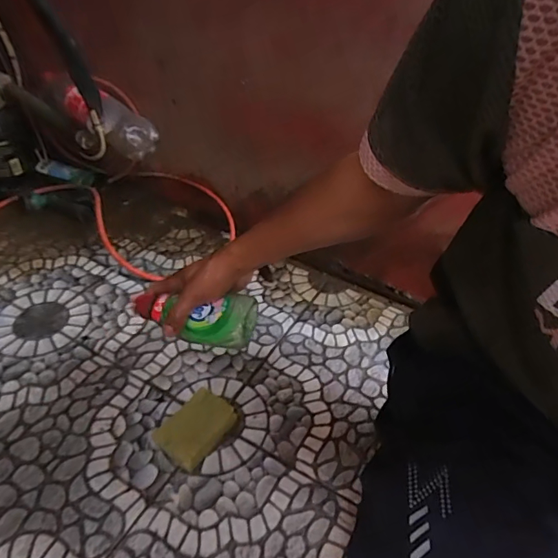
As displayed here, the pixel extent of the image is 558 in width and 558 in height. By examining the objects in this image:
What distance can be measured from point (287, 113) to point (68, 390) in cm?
62.7

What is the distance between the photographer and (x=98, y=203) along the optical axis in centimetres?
113.4

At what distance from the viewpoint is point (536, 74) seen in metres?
0.171

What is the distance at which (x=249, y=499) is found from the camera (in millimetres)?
667

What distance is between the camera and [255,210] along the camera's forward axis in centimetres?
104.4

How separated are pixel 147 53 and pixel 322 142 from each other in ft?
1.316

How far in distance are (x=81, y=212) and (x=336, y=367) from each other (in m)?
0.732

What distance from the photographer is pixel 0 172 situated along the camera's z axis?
1176 mm

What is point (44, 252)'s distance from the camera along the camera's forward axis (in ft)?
3.444

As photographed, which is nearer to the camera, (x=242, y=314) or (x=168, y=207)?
(x=242, y=314)

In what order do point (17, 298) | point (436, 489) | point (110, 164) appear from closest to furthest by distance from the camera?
point (436, 489)
point (17, 298)
point (110, 164)

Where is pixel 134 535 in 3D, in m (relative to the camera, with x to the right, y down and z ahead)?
(-0.187, 0.336, 0.636)

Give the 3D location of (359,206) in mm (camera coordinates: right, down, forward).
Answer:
(83, -75, 456)

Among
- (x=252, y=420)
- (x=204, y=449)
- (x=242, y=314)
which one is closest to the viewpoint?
(x=242, y=314)

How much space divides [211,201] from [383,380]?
580mm

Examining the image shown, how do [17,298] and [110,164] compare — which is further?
[110,164]

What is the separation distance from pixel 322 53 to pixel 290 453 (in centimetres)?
65.9

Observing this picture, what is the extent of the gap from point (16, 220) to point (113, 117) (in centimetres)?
34.3

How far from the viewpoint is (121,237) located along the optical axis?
3.566ft

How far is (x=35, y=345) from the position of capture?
86.5 centimetres

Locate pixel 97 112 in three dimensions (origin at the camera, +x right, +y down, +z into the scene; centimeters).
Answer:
(-37.3, -34.8, 97.5)

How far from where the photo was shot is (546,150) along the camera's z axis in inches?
7.30

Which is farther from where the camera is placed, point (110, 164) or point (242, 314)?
point (110, 164)
